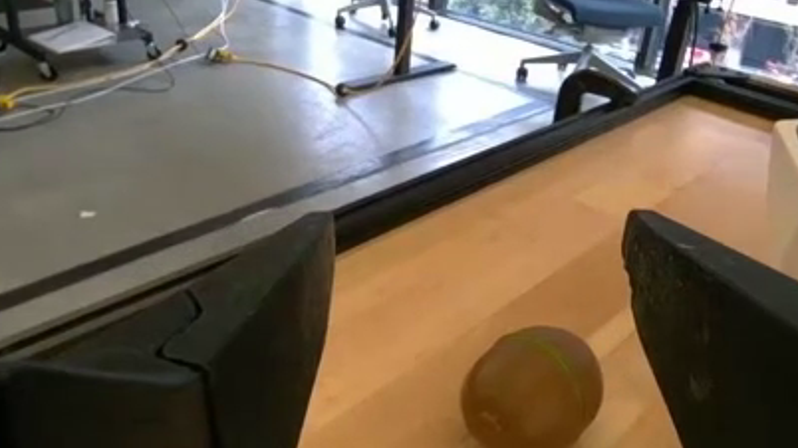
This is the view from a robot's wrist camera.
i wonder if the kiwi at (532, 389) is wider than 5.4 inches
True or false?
false
